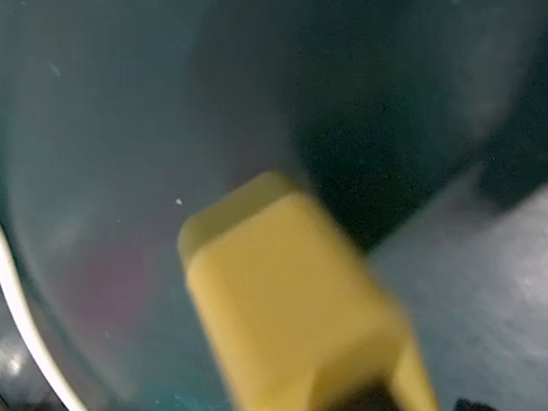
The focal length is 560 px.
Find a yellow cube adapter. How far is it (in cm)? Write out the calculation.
Position in the image: (308, 332)
Edges: (236, 410), (397, 304)
Size in the image = sqrt((397 - 236)**2 + (410 - 304)**2) = 193 px
Actual size ~ 2.7 cm
Distance from the camera = focal length * actual size / size in the image = 560 * 2.7 / 193 = 7.8 cm
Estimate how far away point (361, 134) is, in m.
0.106
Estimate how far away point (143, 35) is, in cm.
11.9
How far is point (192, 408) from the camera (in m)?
0.226
